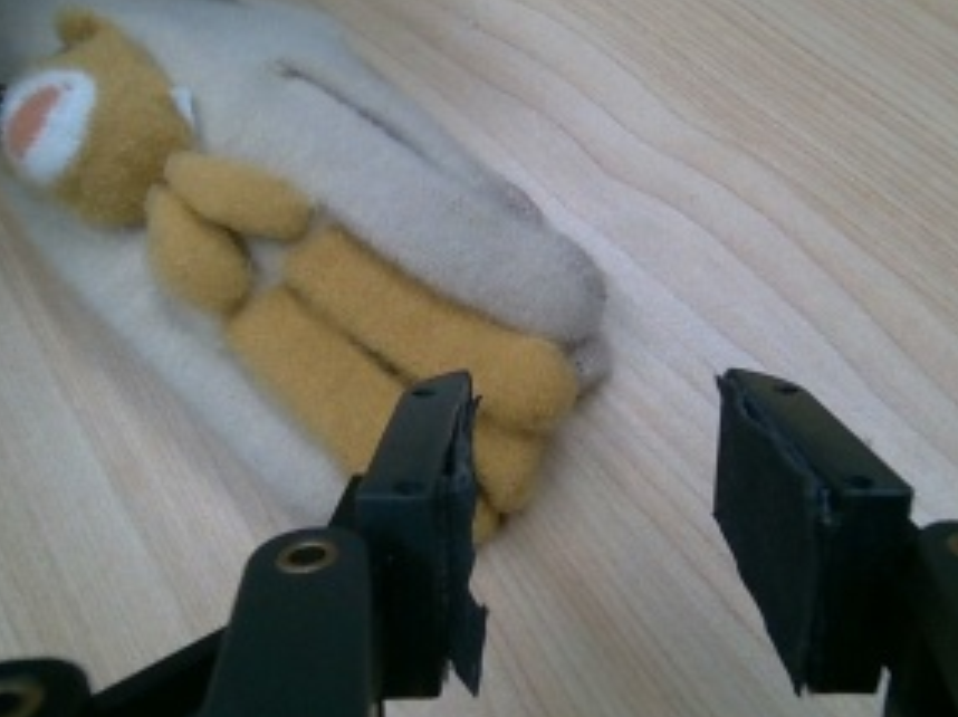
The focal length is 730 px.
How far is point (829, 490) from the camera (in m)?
0.07
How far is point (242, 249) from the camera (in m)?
0.15
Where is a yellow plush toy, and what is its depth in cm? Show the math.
Location: (346, 330)
Edge pixels: (12, 90), (536, 467)
Apparent span = √((536 − 12)² + (467 − 90)²) = 646 px
Physical span ≈ 13.1 cm
Depth = focal length × physical span / apparent span = 730 × 13.1 / 646 = 14.8 cm
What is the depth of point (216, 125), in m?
0.16
